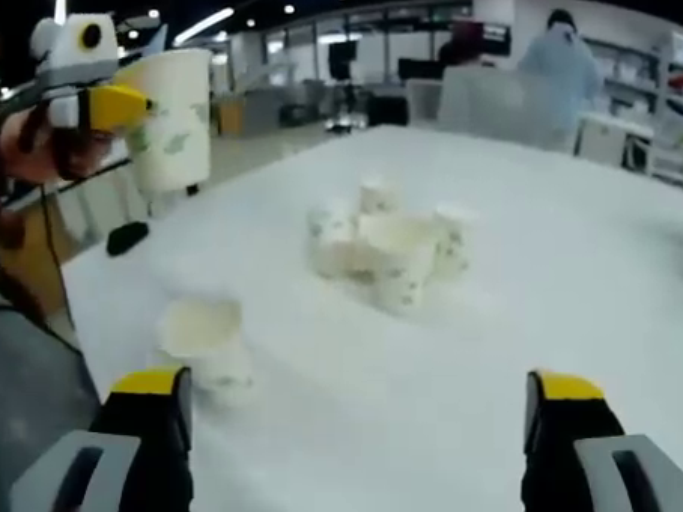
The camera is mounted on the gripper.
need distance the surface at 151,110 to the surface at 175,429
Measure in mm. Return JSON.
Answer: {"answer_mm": 158}
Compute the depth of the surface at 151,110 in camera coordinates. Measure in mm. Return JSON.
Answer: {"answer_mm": 142}
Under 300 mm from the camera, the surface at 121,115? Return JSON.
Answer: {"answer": true}
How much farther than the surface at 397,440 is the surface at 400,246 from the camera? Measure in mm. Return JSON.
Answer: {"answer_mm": 79}
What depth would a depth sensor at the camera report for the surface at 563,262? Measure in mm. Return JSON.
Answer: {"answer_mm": 366}
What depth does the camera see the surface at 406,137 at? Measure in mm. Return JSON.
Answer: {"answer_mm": 1011}
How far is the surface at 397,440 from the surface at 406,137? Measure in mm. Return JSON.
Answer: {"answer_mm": 982}
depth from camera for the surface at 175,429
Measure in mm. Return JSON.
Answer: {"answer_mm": 73}
